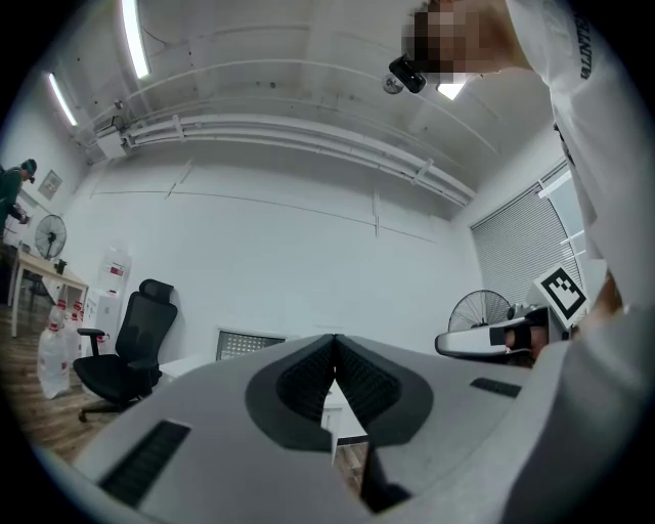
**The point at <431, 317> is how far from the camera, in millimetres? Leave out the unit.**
1400

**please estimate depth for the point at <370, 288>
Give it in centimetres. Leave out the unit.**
137.0

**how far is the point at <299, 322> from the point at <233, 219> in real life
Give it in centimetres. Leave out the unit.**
112.3

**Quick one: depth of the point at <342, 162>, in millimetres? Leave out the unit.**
1969

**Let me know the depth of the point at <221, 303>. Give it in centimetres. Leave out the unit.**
105.0

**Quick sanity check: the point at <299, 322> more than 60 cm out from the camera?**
yep

